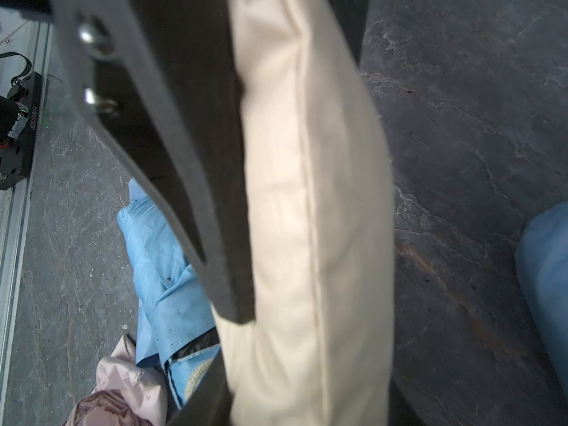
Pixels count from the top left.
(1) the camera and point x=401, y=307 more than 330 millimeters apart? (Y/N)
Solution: N
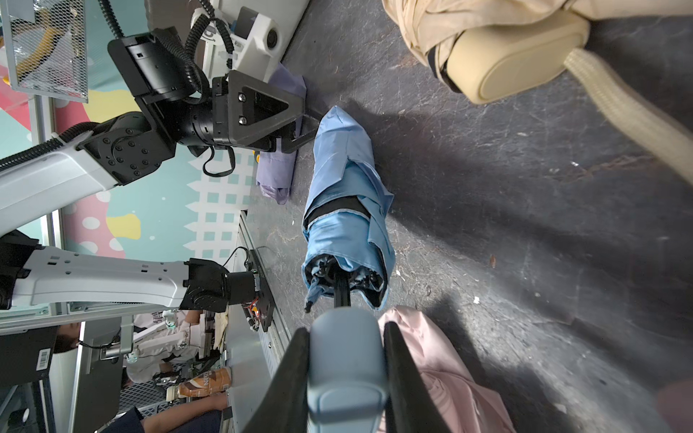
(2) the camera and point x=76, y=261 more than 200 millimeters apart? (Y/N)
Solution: Y
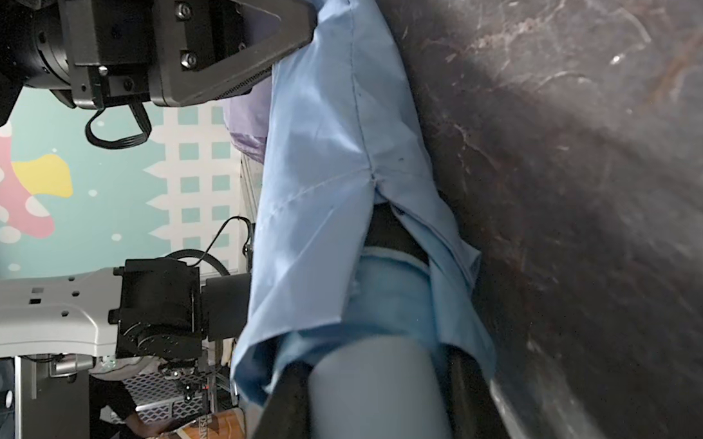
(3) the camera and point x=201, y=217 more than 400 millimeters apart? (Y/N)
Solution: Y
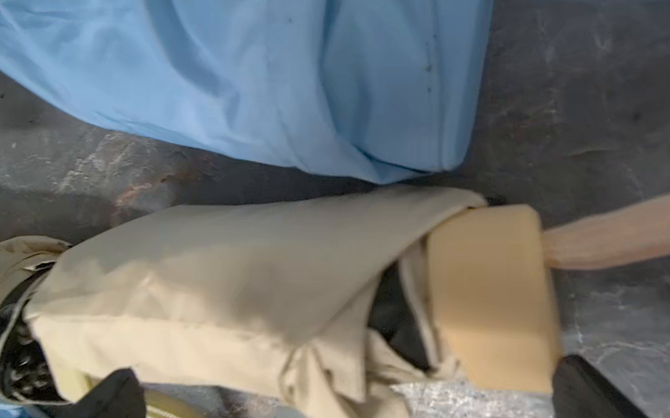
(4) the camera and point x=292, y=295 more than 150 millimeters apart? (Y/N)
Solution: N
